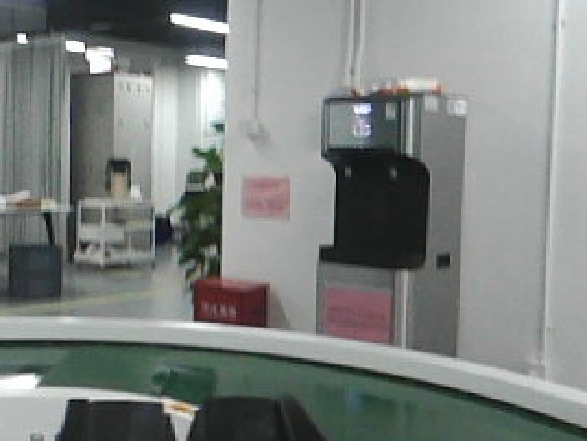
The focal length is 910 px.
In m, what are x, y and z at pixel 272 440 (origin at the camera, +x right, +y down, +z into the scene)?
(-0.002, 0.025, 0.105)

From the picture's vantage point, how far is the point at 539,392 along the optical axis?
1.330 metres

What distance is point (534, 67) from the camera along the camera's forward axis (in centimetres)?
330.8

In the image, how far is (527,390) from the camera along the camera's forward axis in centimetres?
134.5

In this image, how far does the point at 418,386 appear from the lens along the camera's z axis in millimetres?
1442

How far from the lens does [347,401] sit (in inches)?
52.75

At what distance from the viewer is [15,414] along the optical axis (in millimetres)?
1137

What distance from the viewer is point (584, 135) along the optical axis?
323.1 cm

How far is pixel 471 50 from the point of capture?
3.433 metres

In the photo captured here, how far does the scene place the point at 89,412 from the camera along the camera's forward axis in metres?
0.106
